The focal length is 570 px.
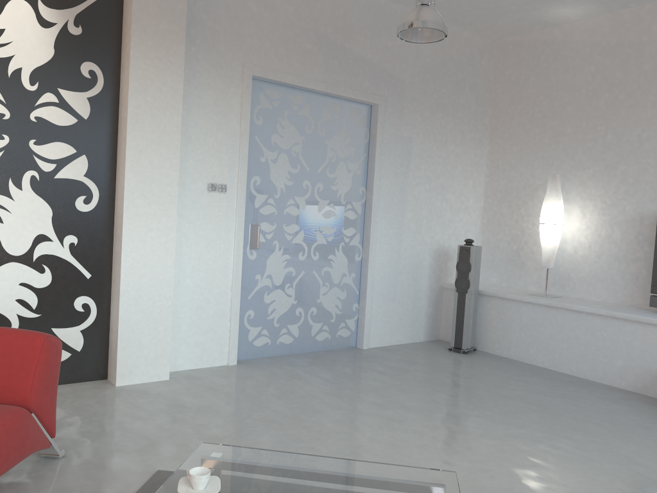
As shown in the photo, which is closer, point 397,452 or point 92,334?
point 397,452

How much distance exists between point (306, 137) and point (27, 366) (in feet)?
10.9

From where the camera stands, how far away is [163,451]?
121 inches

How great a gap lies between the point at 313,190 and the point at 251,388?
1.99 metres

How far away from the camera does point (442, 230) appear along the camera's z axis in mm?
6402

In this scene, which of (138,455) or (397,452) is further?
(397,452)

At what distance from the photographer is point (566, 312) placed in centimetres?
531

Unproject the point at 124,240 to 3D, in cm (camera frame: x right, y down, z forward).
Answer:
(-146, -4, 407)

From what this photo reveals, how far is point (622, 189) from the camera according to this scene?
551cm

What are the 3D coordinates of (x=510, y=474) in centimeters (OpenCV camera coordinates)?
(97, 122, 304)

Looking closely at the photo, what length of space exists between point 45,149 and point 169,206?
35.7 inches

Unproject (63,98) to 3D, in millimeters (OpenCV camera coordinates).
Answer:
(-1837, -1024, 3939)

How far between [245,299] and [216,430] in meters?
1.75

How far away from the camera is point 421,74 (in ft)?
19.7

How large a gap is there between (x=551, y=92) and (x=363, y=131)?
7.05 feet

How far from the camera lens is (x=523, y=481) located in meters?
2.97

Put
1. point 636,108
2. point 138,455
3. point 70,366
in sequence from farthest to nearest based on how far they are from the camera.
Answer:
point 636,108 → point 70,366 → point 138,455

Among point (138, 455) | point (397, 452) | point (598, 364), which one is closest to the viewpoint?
point (138, 455)

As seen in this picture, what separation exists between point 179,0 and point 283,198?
1.84m

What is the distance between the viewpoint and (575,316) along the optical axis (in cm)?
523

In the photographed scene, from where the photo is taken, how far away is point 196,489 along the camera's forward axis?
204 cm

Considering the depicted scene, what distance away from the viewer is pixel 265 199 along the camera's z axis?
5.09 metres

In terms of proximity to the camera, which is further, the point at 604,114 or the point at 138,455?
the point at 604,114
